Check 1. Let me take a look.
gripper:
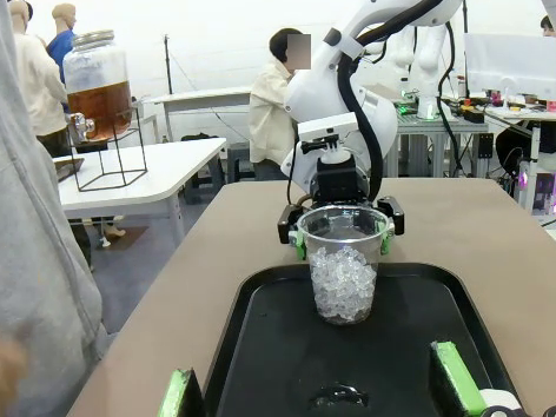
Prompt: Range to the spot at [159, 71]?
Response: 3.84 m

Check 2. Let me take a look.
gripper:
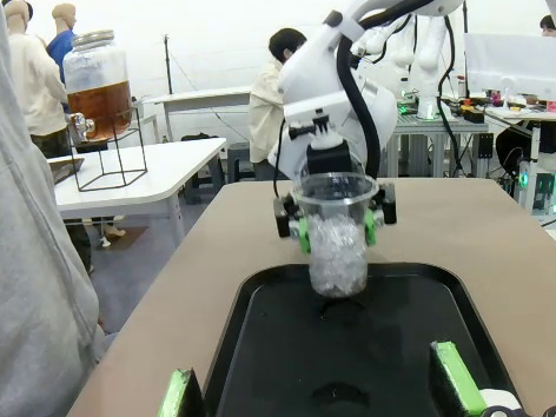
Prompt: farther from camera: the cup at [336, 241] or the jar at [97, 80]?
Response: The jar

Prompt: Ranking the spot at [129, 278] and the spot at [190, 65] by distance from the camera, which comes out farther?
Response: The spot at [190, 65]

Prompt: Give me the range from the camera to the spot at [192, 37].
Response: 3.69 m

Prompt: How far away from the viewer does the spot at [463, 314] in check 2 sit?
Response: 0.42 m

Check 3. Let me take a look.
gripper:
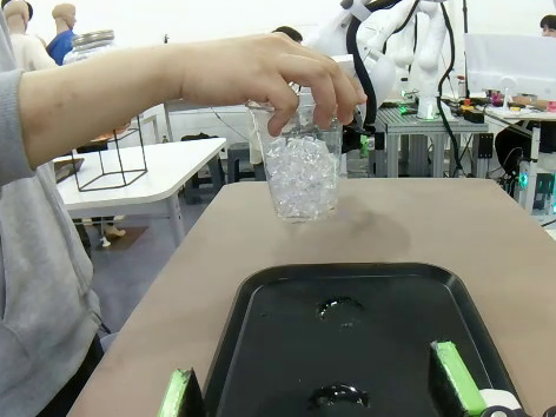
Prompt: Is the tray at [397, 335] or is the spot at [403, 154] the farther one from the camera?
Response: The spot at [403, 154]

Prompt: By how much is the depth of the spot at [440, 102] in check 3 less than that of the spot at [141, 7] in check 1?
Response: 1.40 m

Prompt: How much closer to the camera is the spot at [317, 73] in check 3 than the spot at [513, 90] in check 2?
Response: 1.79 m

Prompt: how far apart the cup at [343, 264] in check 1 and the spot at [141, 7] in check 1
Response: 4.04 m

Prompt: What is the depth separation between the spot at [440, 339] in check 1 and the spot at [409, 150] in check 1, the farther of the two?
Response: 2.30 m

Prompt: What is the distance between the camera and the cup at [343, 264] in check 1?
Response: 0.39 m

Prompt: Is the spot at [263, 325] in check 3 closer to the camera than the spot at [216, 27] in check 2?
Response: Yes

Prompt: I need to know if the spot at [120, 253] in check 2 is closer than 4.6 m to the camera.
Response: Yes

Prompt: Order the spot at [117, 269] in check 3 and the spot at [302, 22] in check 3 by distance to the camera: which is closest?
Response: The spot at [117, 269] in check 3

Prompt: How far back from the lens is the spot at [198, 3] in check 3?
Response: 3.56 m

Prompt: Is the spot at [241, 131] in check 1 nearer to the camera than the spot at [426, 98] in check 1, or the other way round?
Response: The spot at [426, 98] in check 1

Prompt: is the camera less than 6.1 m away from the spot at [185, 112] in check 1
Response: Yes

